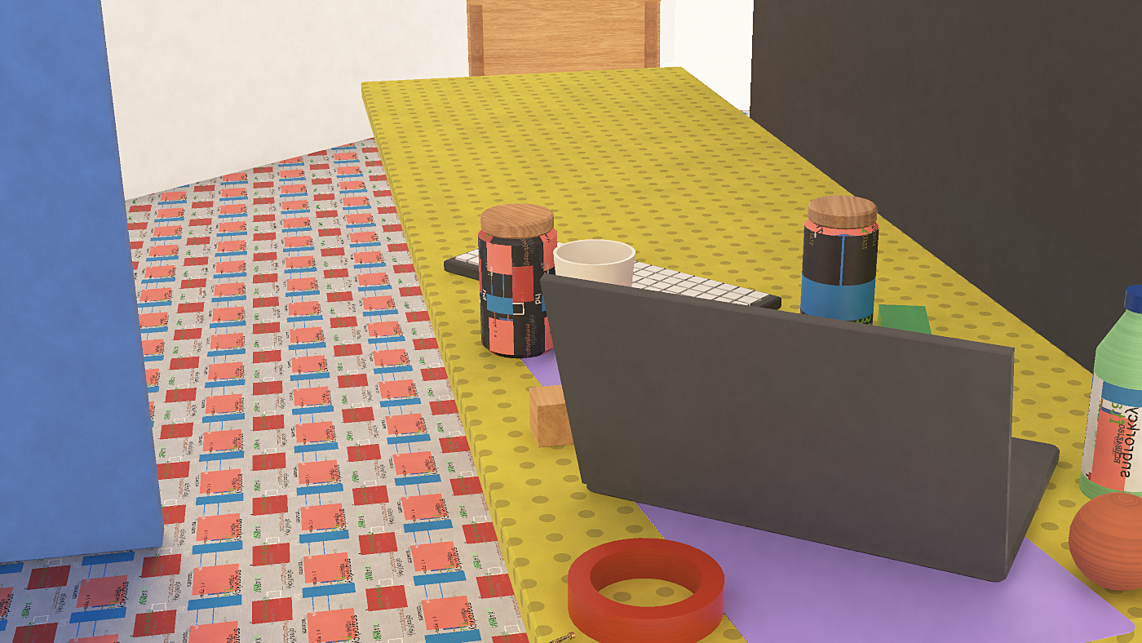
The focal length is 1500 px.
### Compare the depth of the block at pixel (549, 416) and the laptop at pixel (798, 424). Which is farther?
The block is the more distant one.

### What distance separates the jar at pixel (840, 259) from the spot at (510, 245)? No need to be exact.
About 0.3 m, straight-line.

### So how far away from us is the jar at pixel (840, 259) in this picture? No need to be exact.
Looks like 1.4 m.

